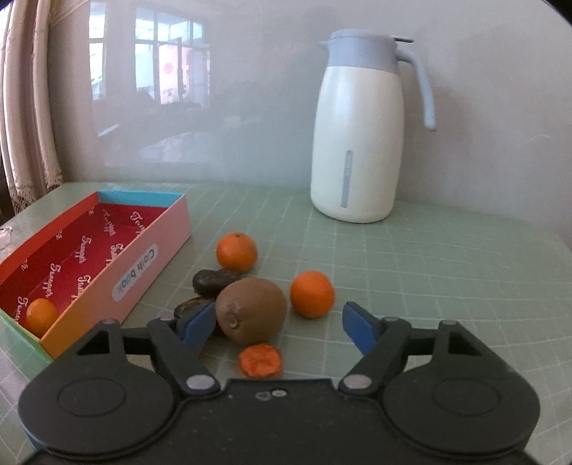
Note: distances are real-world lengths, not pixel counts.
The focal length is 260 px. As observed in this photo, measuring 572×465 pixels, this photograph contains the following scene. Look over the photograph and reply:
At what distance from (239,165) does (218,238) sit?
0.219 metres

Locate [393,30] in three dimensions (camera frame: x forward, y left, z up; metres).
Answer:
(0.302, -0.183, 0.346)

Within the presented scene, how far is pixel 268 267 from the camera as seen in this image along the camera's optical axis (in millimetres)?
281

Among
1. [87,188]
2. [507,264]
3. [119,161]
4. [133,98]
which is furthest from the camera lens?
[119,161]

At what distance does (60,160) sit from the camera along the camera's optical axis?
0.583 m

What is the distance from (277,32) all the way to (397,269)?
1.359ft

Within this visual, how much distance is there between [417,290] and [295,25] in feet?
1.430

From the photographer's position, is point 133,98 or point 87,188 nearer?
point 133,98

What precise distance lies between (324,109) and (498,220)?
38.8 cm

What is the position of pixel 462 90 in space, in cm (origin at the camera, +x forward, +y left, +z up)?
(32.0, -30.8, 25.9)

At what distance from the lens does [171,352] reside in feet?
0.223

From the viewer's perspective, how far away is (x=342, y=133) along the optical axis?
308 millimetres

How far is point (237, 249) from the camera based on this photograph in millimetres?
255

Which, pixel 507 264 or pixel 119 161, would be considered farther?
pixel 119 161

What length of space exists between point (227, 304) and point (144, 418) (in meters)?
0.134

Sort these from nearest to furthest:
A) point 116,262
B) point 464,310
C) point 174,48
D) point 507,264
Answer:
point 116,262, point 464,310, point 507,264, point 174,48

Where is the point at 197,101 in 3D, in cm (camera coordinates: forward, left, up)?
(44.2, 15.8, 27.0)

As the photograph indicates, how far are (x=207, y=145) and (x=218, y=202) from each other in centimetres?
15.0

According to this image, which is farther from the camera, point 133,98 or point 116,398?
point 133,98

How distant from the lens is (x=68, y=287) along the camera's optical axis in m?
0.233

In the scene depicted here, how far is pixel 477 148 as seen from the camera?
36.1 cm

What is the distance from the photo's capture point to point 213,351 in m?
0.190

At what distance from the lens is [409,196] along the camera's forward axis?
439 mm
